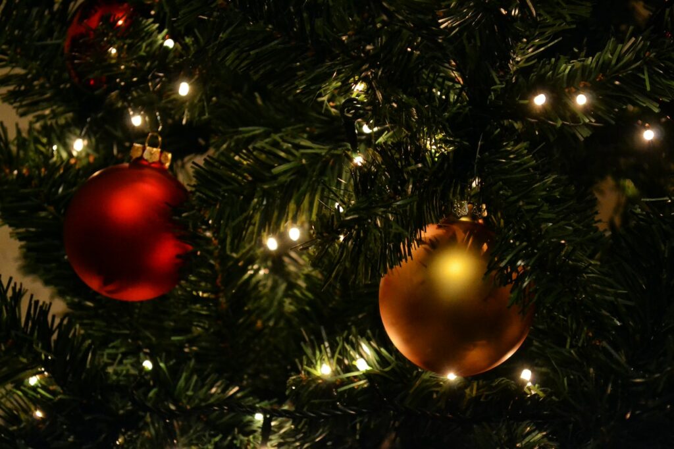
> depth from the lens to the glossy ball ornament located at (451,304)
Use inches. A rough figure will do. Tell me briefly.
It's about 16 in away.
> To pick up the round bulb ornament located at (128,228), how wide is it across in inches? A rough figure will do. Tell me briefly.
Somewhere near 2 in.
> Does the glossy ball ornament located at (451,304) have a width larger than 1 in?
Yep.
